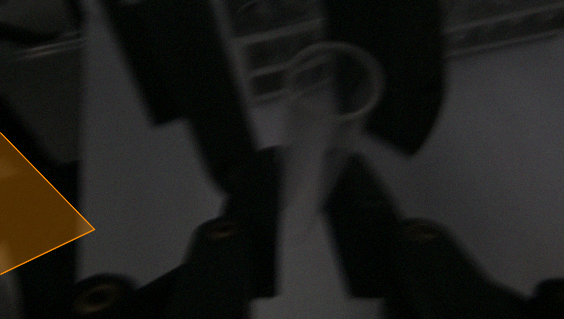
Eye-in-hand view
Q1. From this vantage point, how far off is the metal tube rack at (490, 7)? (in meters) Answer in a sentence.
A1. It's about 0.228 meters away.

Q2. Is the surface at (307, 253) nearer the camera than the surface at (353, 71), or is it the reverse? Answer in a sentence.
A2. The surface at (353, 71) is closest.

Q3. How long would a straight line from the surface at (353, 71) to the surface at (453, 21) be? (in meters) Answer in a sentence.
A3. I'd say 0.206 meters.

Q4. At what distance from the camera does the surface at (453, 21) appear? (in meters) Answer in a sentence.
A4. It's about 0.225 meters away.

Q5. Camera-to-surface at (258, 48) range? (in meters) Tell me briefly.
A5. Somewhere near 0.219 meters.

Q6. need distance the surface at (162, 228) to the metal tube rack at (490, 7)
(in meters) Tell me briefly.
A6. Close to 0.259 meters.

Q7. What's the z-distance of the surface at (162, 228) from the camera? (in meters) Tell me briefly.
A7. 0.222 meters, roughly.

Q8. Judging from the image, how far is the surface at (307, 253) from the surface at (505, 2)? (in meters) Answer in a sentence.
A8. They're about 0.206 meters apart.

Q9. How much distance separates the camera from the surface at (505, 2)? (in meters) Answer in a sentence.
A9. That's 0.226 meters.

